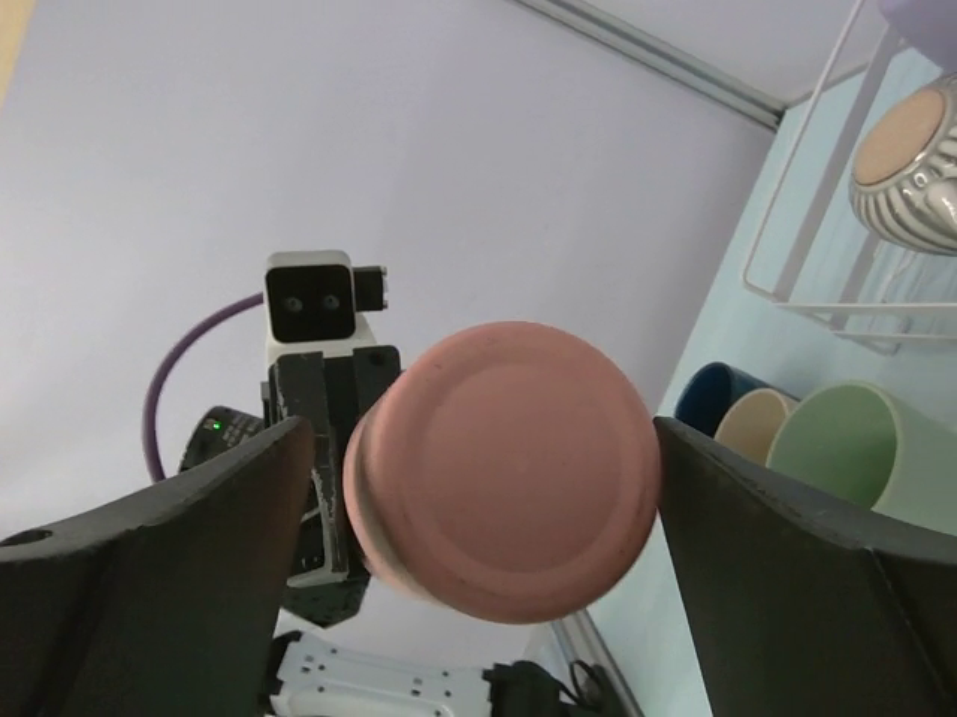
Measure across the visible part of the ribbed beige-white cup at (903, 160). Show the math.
Real size ≈ 8.6 cm
Endpoints: (903, 100), (903, 245)
Size in pixels = 245 − 100 = 145 px
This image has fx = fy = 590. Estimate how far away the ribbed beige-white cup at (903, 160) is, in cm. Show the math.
Distance = focal length × real size ÷ size in pixels = 590 × 8.6 ÷ 145 = 35.0 cm
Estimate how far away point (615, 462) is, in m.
0.116
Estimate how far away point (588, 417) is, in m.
0.116
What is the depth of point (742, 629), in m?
0.096
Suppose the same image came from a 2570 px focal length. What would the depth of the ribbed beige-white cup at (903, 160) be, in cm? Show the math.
Distance = focal length × real size ÷ size in pixels = 2570 × 8.6 ÷ 145 = 152.4 cm
